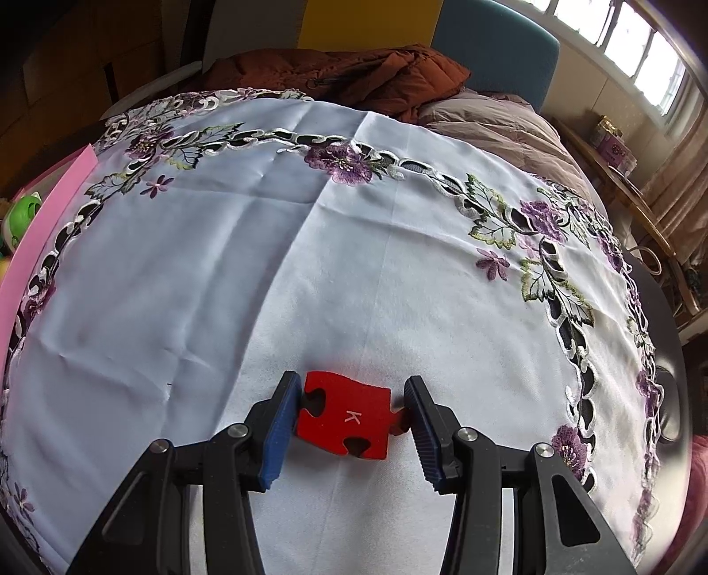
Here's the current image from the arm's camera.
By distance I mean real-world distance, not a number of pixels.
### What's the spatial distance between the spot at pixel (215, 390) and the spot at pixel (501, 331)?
16.4 centimeters

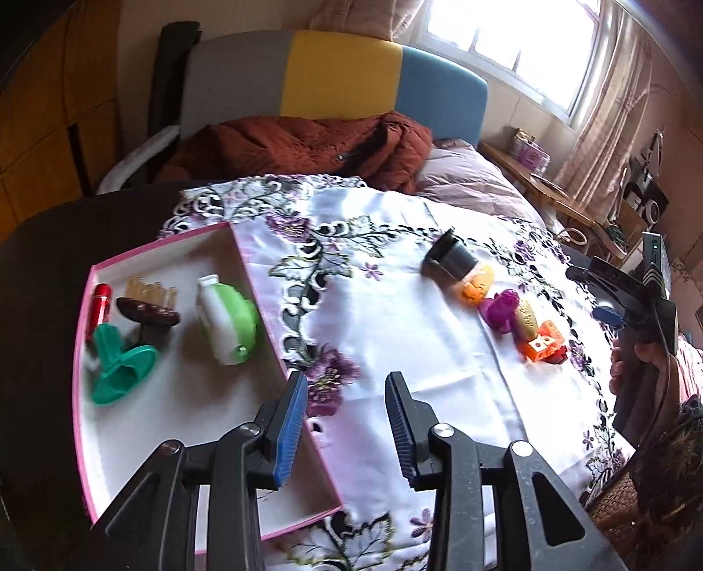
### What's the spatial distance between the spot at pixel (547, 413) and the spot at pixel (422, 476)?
28.5 centimeters

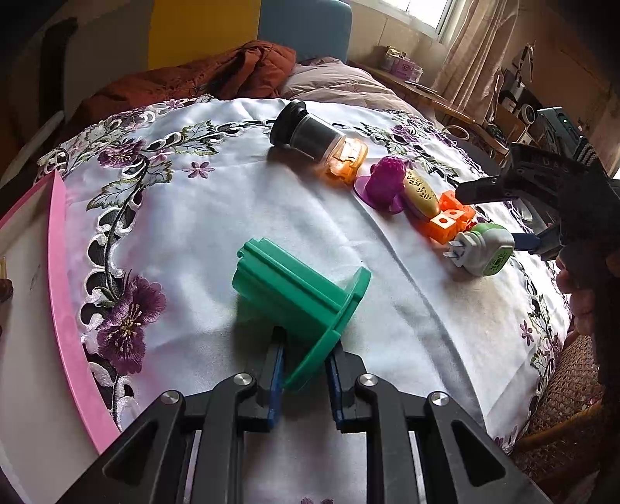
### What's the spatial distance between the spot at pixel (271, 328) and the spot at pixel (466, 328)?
15.2 centimeters

